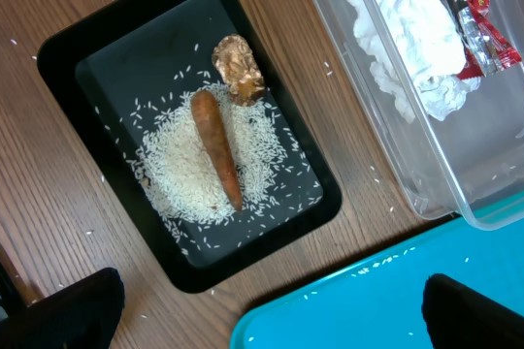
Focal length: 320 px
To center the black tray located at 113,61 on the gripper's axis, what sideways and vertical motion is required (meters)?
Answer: Left 0.16 meters and up 0.04 meters
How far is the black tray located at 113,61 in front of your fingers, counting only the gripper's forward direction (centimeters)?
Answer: Around 26 centimeters
